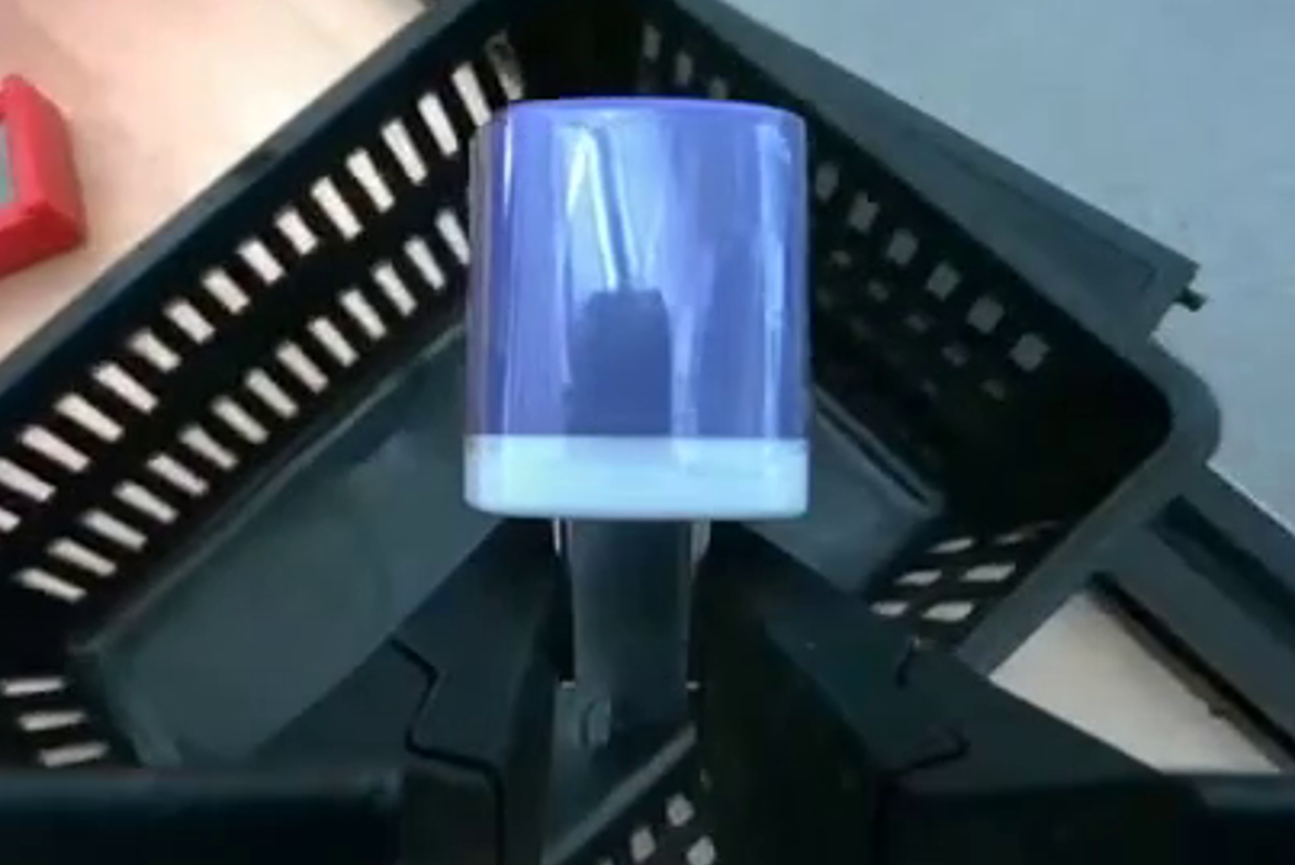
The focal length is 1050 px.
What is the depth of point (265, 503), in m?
0.171
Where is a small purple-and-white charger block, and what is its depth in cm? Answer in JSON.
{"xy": [641, 194], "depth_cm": 8.2}
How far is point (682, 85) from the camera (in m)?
0.141
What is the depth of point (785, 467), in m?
0.084
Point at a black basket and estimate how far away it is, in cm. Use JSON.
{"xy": [146, 541], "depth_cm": 16.5}
